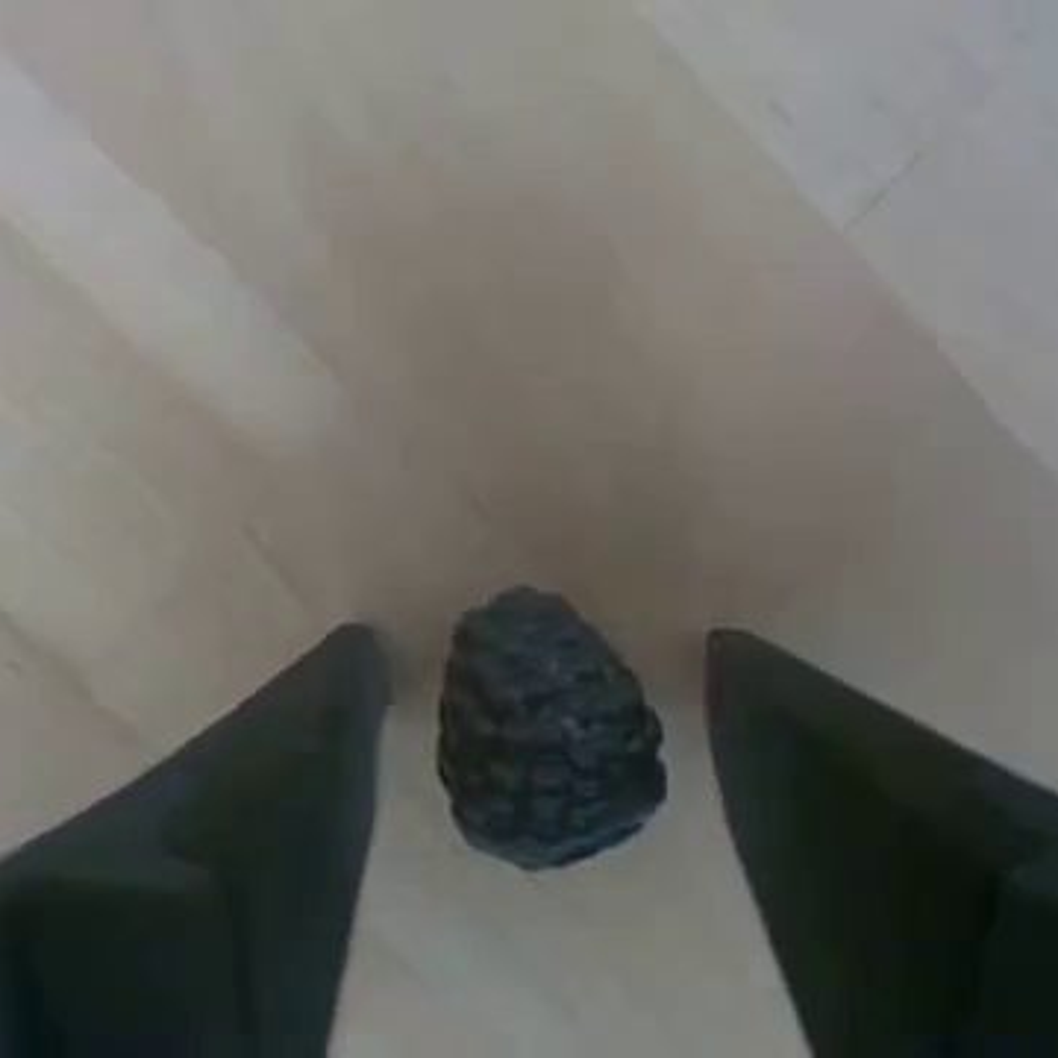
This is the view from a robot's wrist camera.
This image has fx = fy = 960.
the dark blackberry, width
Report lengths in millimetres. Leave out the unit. 18
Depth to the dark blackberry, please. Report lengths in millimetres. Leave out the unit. 77
